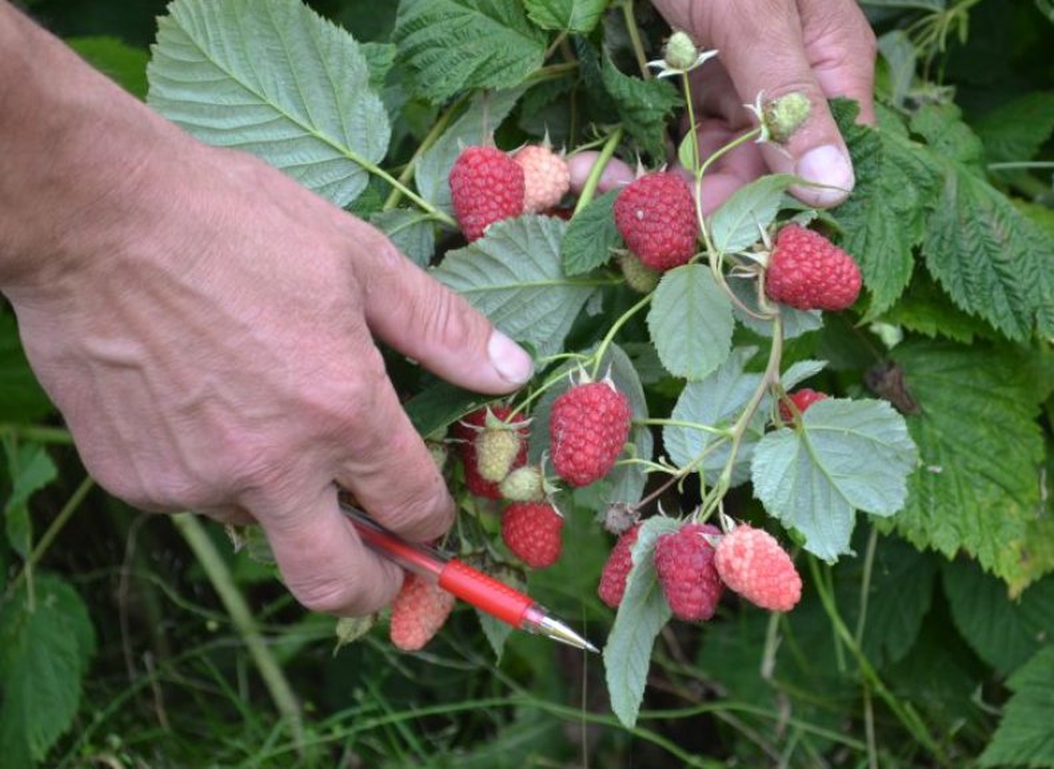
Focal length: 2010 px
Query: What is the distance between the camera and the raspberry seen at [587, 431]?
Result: 21.7in
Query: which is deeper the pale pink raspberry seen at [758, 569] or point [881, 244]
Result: Point [881, 244]
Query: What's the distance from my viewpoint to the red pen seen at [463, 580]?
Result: 23.7in
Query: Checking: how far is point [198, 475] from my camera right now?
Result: 21.9in
